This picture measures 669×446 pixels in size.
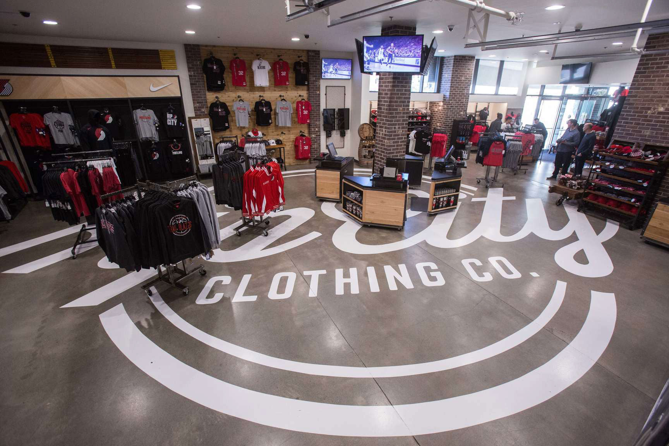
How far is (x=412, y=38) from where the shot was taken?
6039 millimetres

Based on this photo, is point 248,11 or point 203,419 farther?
point 248,11

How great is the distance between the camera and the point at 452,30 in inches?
272

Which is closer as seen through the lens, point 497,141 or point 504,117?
point 497,141

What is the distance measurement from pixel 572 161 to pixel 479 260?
7.50 metres

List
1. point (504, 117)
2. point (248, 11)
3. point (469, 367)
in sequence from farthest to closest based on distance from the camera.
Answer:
point (504, 117)
point (248, 11)
point (469, 367)

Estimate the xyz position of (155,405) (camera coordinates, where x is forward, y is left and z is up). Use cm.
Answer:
(262, 155, -158)

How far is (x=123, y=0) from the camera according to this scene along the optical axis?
445 cm

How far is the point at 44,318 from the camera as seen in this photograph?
143 inches

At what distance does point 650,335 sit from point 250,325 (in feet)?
14.8

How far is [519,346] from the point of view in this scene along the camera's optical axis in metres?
3.23

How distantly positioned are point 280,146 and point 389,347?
832 centimetres

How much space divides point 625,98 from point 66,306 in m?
11.1

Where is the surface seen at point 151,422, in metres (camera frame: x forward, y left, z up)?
(2.48, 1.50, -1.63)

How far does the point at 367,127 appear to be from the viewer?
10.2m

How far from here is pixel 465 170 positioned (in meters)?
10.4

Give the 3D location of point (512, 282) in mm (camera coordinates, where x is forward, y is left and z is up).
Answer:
(4320, -2542, -853)

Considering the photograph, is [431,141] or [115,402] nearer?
[115,402]

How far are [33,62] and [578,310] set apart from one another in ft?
37.5

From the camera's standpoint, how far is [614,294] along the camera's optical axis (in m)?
4.09

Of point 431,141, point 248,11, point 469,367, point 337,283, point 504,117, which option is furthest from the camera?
point 504,117

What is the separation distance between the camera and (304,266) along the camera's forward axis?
4.69 meters

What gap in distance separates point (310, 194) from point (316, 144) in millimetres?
3799
